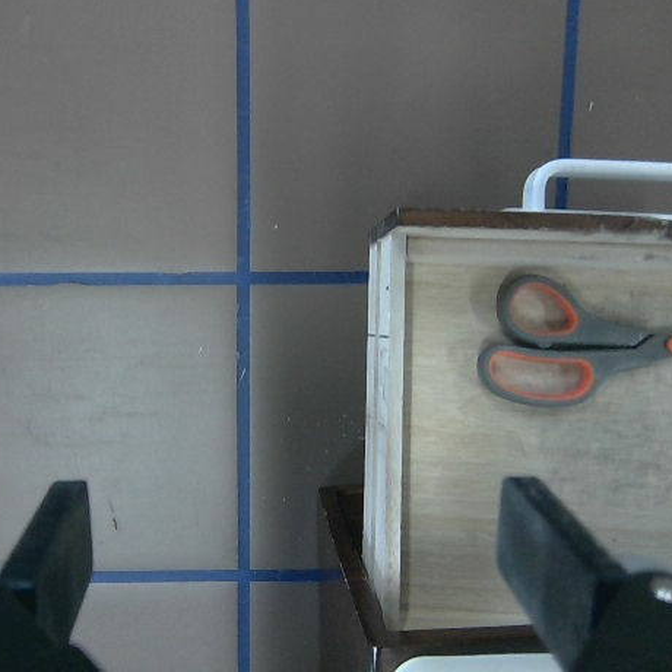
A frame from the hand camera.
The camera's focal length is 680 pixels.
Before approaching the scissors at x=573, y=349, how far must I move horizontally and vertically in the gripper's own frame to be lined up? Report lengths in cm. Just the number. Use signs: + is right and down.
[18.1, 3.2]
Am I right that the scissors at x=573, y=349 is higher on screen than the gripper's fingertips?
yes
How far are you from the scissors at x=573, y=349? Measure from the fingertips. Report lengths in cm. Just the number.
31.5
